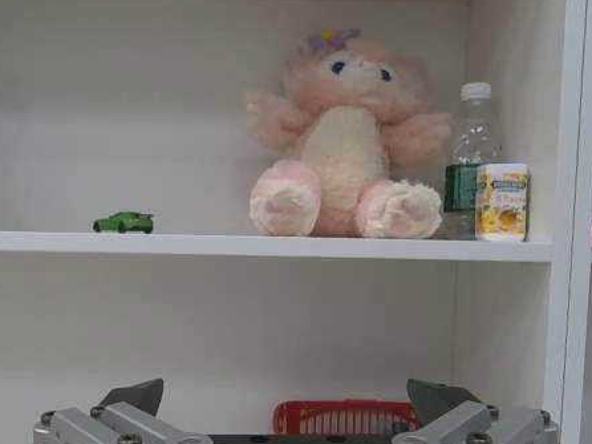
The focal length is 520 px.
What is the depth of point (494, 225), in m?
0.54
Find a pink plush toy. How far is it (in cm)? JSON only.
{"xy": [351, 118], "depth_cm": 60.8}
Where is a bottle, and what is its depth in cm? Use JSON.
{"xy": [477, 142], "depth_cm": 58.9}
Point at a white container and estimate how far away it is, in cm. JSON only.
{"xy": [501, 182], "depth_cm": 53.5}
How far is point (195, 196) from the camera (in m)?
0.73
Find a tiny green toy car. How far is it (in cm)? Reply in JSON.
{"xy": [126, 221], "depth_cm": 58.0}
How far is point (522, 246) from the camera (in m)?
0.49
